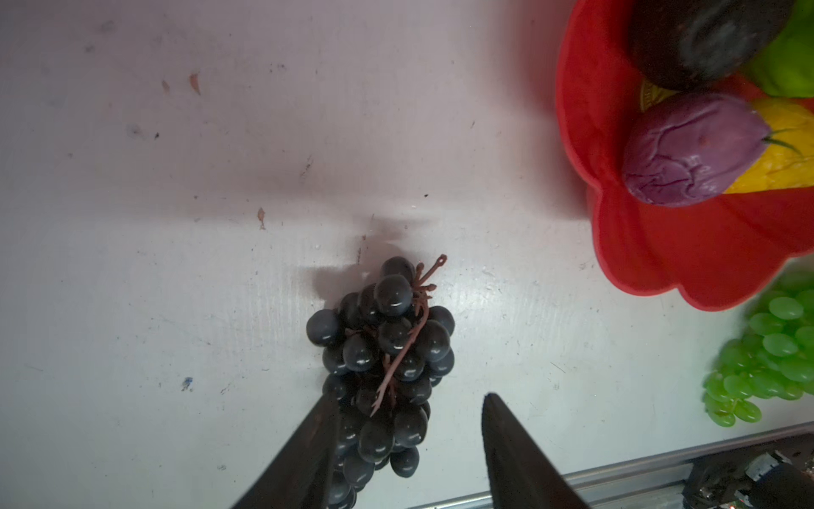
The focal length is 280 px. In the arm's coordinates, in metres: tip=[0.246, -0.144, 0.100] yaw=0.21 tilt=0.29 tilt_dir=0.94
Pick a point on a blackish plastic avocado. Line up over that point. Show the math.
Blackish plastic avocado: pixel (693, 39)
Spot straight below the gripper: (388, 344)
Offset right in the image ≈ 0.147 m
Offset up in the image ≈ 0.126 m
Image right, in the arm's axes = (cos(yaw), sin(yaw)) = (cos(0.21), sin(0.21)) = (0.978, 0.208)
Image up, in the arm's axes = (-sin(yaw), cos(yaw)) = (-0.208, 0.978)
Move = offset right * image right + offset up * image up = 0.147 * (0.978, 0.208) + 0.126 * (-0.208, 0.978) = (0.118, 0.154) m
Target = tip + move = (0.246, -0.144) + (0.118, 0.154) = (0.364, 0.010) m
Distance to move = sqrt(0.118^2 + 0.154^2) = 0.194 m
Lined up to begin with (within 0.02 m)? 0.194 >= 0.02, so no
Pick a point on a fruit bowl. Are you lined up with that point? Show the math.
Fruit bowl: pixel (713, 250)
Spot straight below the gripper: (388, 344)
Offset right in the image ≈ 0.228 m
Offset up in the image ≈ 0.022 m
Image right, in the arm's axes = (cos(yaw), sin(yaw)) = (cos(0.21), sin(0.21)) = (0.978, 0.208)
Image up, in the arm's axes = (-sin(yaw), cos(yaw)) = (-0.208, 0.978)
Move = offset right * image right + offset up * image up = 0.228 * (0.978, 0.208) + 0.022 * (-0.208, 0.978) = (0.218, 0.069) m
Target = tip + move = (0.246, -0.144) + (0.218, 0.069) = (0.464, -0.075) m
Distance to move = sqrt(0.218^2 + 0.069^2) = 0.229 m
Lined up (within 0.02 m)? 0.229 >= 0.02, so no
